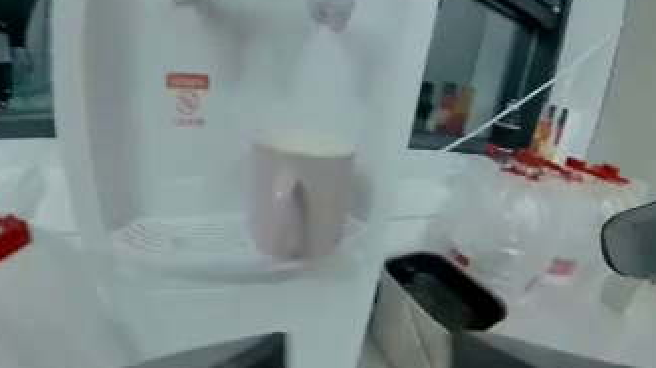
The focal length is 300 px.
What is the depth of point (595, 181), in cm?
78.3
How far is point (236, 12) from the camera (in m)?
0.204
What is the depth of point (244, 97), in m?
0.234
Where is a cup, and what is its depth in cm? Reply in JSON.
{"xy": [302, 169], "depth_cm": 19.2}
